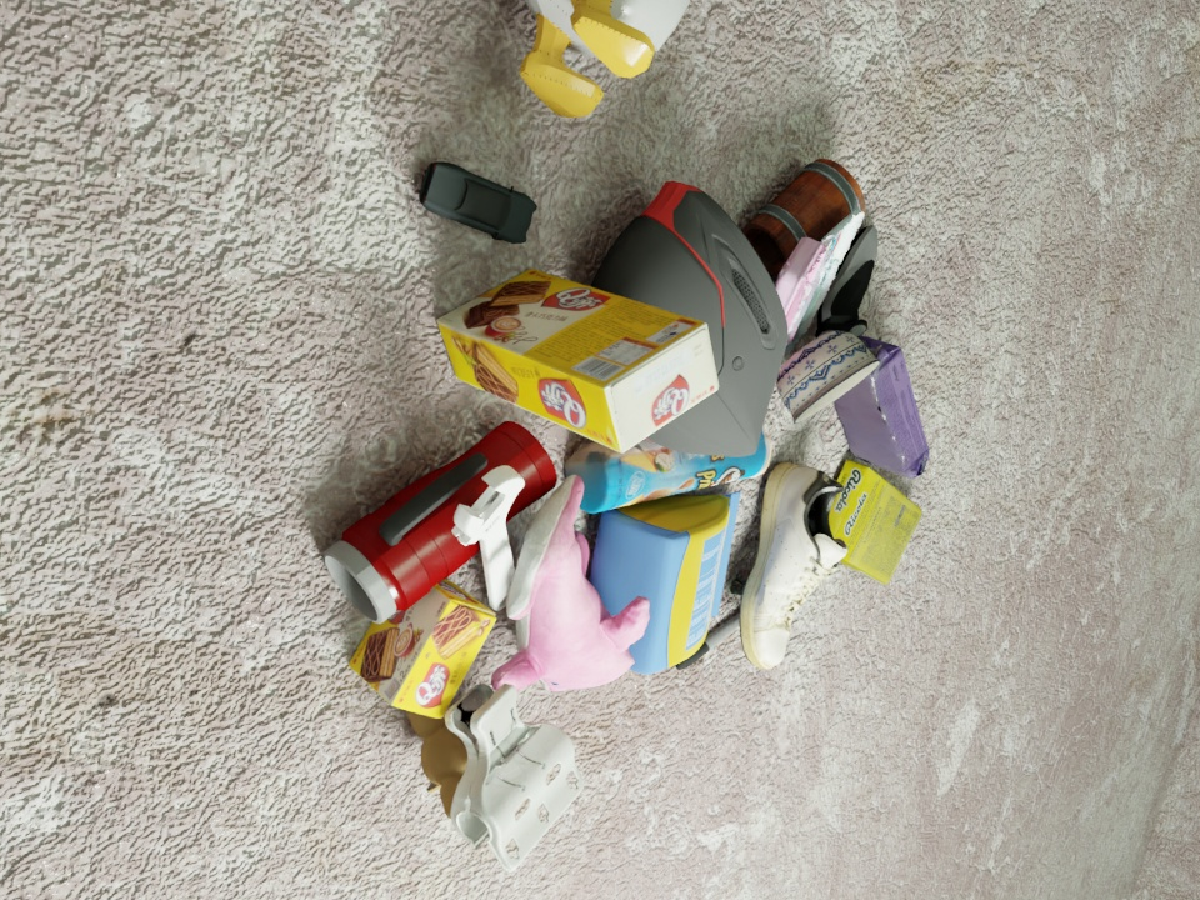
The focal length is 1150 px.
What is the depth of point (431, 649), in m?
0.988
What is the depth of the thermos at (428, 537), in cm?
98.3
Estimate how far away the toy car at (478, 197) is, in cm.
95.0
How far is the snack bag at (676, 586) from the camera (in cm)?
122.4
